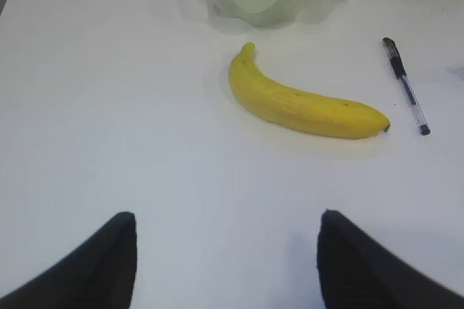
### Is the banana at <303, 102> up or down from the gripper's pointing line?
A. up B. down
B

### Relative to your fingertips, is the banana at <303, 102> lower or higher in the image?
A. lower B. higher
B

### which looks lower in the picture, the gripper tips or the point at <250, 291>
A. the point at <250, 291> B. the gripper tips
A

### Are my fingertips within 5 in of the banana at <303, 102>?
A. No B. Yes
A

